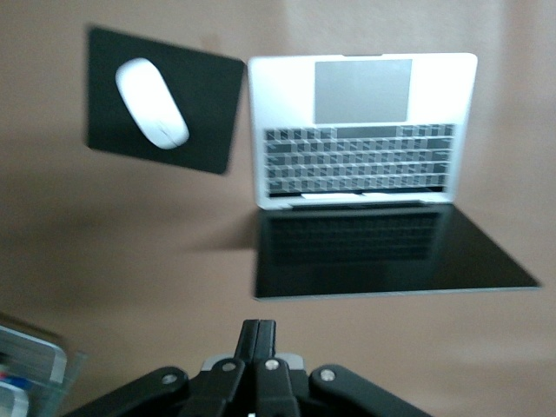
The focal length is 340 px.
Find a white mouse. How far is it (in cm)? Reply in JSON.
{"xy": [145, 95], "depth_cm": 43.3}
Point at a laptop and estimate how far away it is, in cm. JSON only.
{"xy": [352, 130], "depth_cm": 47.5}
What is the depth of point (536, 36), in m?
0.444
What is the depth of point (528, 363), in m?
0.654
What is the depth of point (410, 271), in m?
0.370
